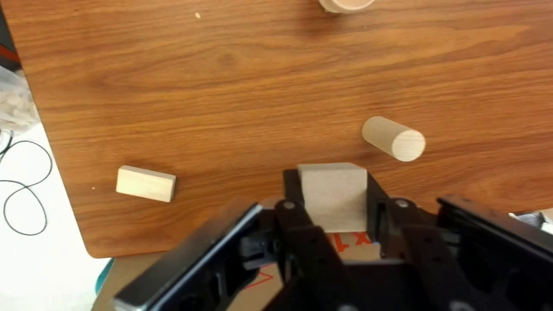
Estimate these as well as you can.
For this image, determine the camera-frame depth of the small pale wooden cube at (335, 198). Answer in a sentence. The small pale wooden cube at (335, 198) has a depth from the camera of 15.7 cm.
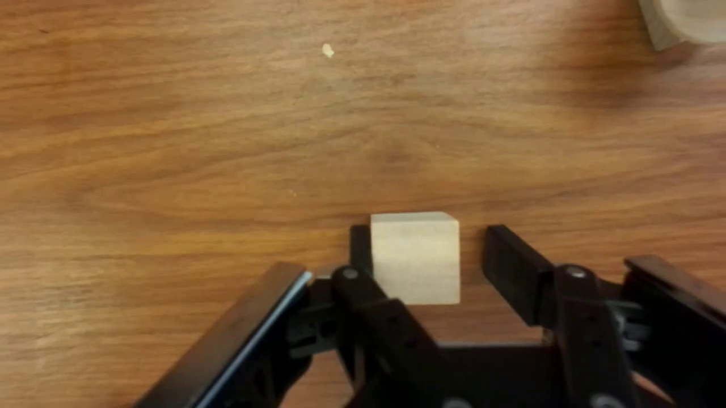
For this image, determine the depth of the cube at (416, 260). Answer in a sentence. The cube at (416, 260) has a depth from the camera of 15.6 cm.
